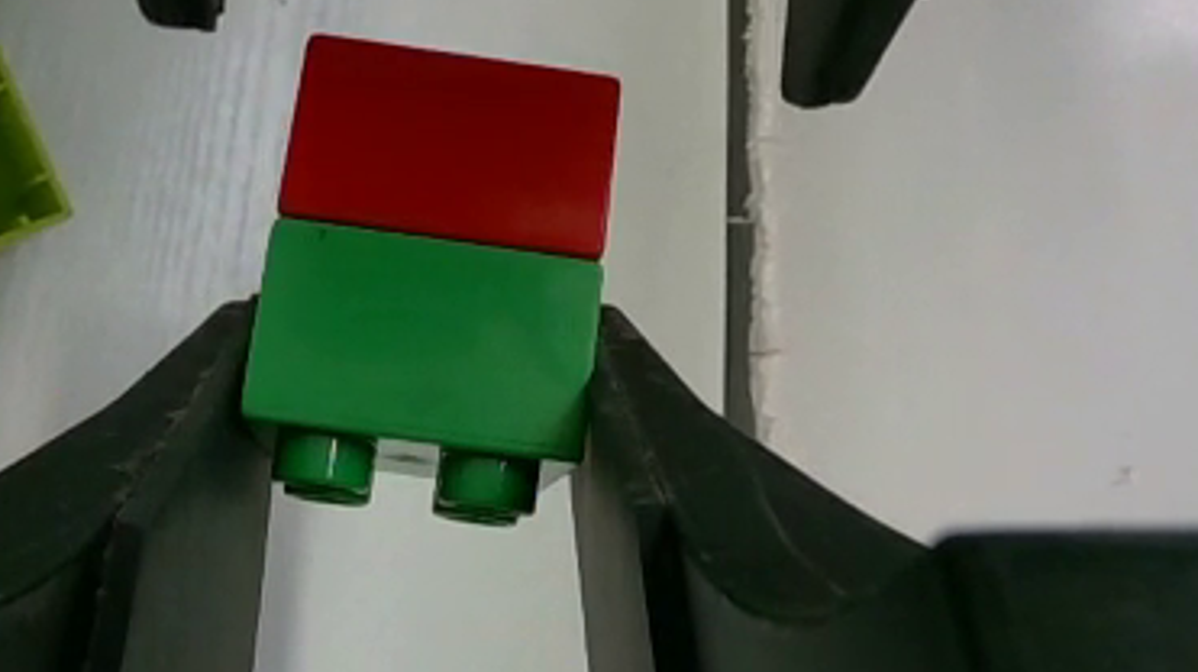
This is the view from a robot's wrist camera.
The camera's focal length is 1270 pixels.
Is the width of the red lego at (453, 153) above 4 centimeters? Answer yes or no.
no
Can you estimate how long the red lego at (453, 153) is (cm)? Leave out the unit.
3.1
I need the actual distance from the red lego at (453, 153) to the green lego at (421, 337), not the on-screen one. Report lengths in cm. Leave out the unit.
1.8
